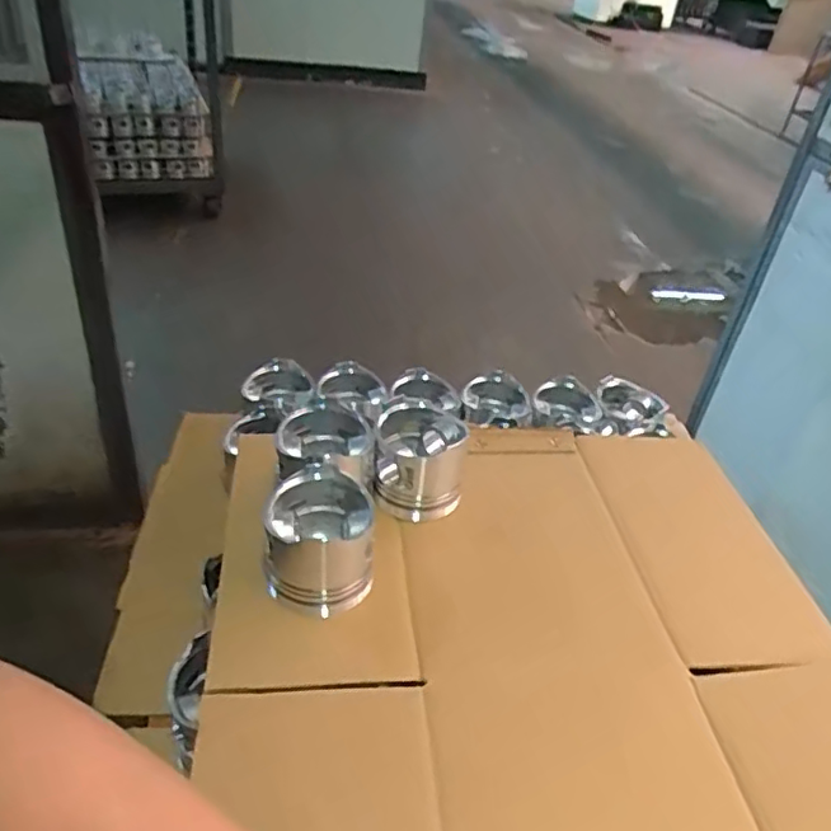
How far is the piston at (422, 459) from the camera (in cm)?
70.0
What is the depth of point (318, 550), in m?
0.55
